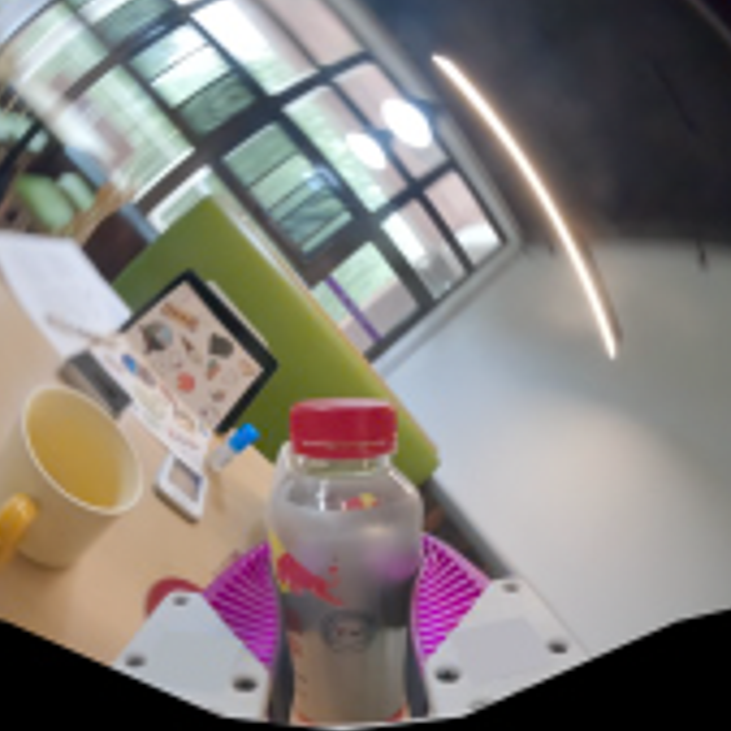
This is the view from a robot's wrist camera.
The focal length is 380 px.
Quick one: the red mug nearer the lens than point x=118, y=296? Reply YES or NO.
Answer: I can't tell, because I don't see any red mug.
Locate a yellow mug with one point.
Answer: x=67, y=469
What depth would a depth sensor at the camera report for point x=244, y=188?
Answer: Approximately 262 cm.
